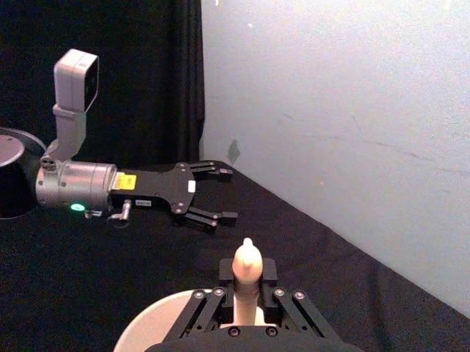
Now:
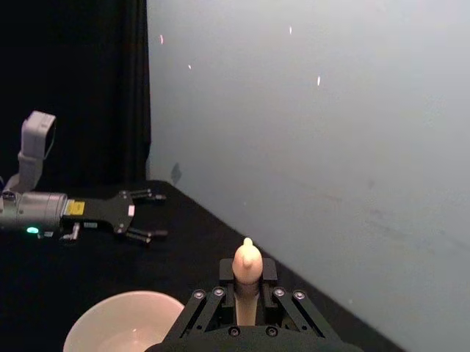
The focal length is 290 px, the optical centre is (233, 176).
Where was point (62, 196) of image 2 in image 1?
[110, 167]
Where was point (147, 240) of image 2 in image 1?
[213, 224]
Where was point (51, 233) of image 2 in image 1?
[99, 212]
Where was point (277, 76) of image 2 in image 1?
[375, 11]
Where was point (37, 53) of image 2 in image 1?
[88, 25]
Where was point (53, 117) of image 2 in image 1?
[94, 56]
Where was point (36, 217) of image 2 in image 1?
[81, 191]
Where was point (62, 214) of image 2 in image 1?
[111, 189]
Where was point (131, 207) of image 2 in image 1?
[191, 182]
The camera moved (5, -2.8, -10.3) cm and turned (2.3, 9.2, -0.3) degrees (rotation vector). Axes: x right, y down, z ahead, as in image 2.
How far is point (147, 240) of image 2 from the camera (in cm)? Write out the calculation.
Match in image 1: (213, 224)
Lens distortion: small
Corrected for the turn = (213, 224) rotated by (-2.3, -9.2, 0.3) degrees = (165, 237)
Disparity in x = 165 - 147 = 18 px
Pixels from centre = 165 - 233 = -68 px
Depth = (focal length * move right - pixels from centre * move ahead) / disparity = (290 * 5 - (-68) * (-10.3)) / 18 = (1450 - 700.4) / 18 = 749.6 / 18 = 41.6 cm
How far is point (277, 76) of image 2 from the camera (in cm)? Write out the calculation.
Match in image 1: (375, 11)
Lens distortion: small
Corrected for the turn = (375, 11) rotated by (-2.3, -9.2, 0.3) degrees = (320, 36)
Disparity in x = 320 - 277 = 43 px
Pixels from centre = 320 - 233 = 87 px
Depth = (focal length * move right - pixels from centre * move ahead) / disparity = (290 * 5 - 87 * (-10.3)) / 43 = (1450 - (-896.1)) / 43 = 2346.1 / 43 = 54.6 cm
